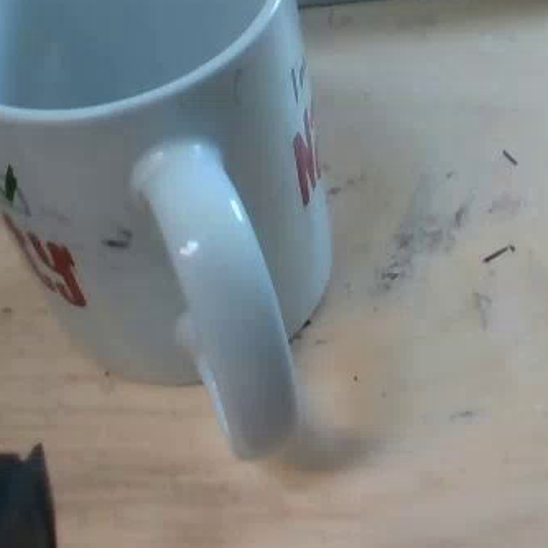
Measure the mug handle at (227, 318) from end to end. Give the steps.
True size ≈ 6.6 cm
Endpoints: (175, 143), (267, 451)
Size in pixels = √((267 − 175)² + (451 − 143)²) = 321 px
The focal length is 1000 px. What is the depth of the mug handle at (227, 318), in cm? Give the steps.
Distance = focal length × true size ÷ size in pixels = 1000 × 6.6 ÷ 321 = 20.6 cm
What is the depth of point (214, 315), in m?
0.19
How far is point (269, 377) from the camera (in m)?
0.20
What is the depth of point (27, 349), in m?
0.28
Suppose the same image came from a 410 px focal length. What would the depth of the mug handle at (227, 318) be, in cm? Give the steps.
Distance = focal length × true size ÷ size in pixels = 410 × 6.6 ÷ 321 = 8.4 cm
